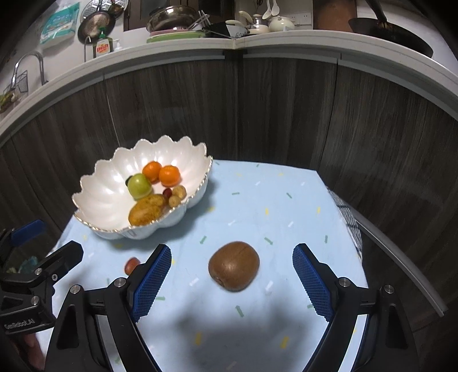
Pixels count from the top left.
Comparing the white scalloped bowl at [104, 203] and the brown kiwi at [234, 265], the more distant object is the white scalloped bowl.
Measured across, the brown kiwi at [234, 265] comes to 5.2 centimeters.
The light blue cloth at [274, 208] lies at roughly 30.1 centimeters from the camera.
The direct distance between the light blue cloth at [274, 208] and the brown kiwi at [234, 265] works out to 15.1 centimeters.
